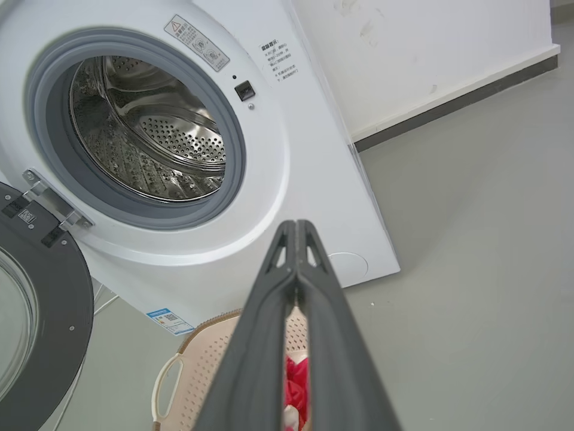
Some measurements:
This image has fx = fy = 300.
Which has the larger depth value, the point at <109, 360> or the point at <245, 148>?
A. the point at <109, 360> B. the point at <245, 148>
Answer:
A.
Which has the larger depth value, the point at <512, 102> or the point at <246, 163>?
A. the point at <246, 163> B. the point at <512, 102>
Answer:
B.
Which has the larger depth value, the point at <308, 129> or the point at <459, 218>?
A. the point at <459, 218> B. the point at <308, 129>
Answer:
A.
What distance separates the point at <66, 87> from the camera?
A. 46 cm B. 23 cm C. 33 cm
Answer:
A.
Using depth, how far is the point at <246, 163> from the point at <66, 87>?
A. 31 cm B. 16 cm
Answer:
A.
Give an estimate of the distance between the point at <459, 218> and the point at <512, 102>.
A. 25 cm B. 49 cm
Answer:
B.
Can you measure the point at <245, 148> to the point at <109, 360>?
A. 175 cm B. 125 cm C. 89 cm
Answer:
C.
